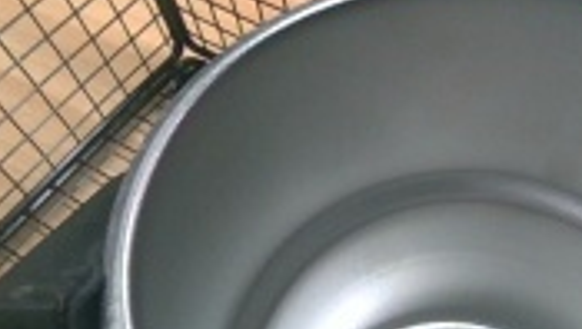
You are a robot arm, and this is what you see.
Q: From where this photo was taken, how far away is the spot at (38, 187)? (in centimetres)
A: 28.3 centimetres
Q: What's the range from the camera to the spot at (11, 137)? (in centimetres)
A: 30.6 centimetres
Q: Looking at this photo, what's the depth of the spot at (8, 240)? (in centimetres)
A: 27.6 centimetres
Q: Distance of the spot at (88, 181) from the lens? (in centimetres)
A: 28.6 centimetres
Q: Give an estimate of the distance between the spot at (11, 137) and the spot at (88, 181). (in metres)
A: 0.042 metres
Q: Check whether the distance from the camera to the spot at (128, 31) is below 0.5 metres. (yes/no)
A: yes
